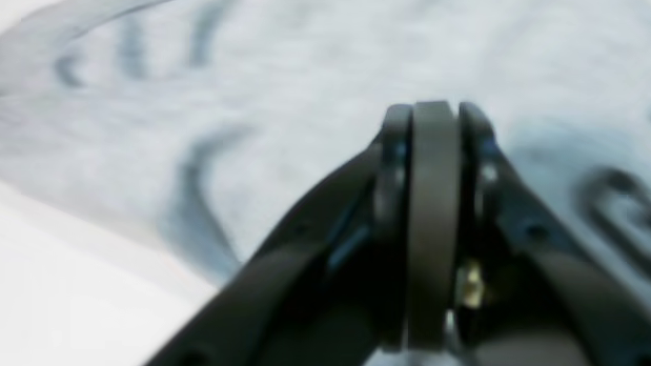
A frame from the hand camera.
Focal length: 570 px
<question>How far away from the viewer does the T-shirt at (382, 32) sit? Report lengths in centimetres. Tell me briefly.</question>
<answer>The T-shirt at (382, 32) appears at a camera distance of 20.1 centimetres.</answer>
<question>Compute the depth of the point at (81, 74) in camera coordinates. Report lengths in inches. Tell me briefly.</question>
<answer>The z-distance from the camera to the point at (81, 74) is 8.7 inches.</answer>
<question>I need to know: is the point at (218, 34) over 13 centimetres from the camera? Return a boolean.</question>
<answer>True</answer>
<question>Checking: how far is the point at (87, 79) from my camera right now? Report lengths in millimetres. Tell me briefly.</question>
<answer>Looking through the camera, the point at (87, 79) is about 220 millimetres away.</answer>
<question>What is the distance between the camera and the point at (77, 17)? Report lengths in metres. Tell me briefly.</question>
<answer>From the viewpoint of this photo, the point at (77, 17) is 0.227 metres away.</answer>
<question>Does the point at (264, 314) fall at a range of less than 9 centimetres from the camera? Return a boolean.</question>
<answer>True</answer>
